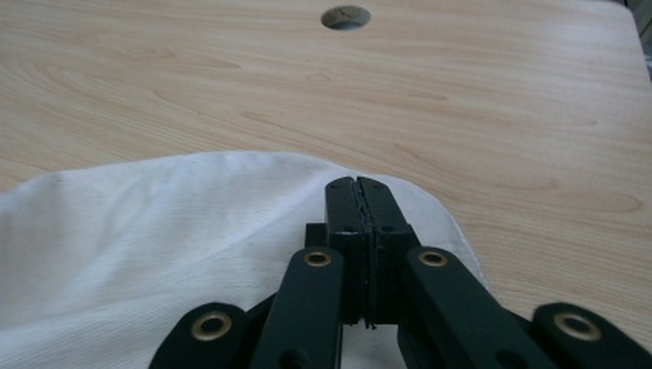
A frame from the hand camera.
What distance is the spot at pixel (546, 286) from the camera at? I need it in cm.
16.0 cm
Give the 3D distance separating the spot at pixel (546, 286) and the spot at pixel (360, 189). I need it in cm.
11.4 cm
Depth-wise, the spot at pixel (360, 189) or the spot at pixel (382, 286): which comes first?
the spot at pixel (382, 286)
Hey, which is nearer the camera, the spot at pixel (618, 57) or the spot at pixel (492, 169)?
the spot at pixel (492, 169)
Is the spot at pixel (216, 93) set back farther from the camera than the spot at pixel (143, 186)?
yes
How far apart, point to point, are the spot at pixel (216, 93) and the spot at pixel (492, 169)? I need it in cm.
21.2 cm
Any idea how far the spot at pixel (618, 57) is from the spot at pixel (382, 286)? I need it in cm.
30.4 cm
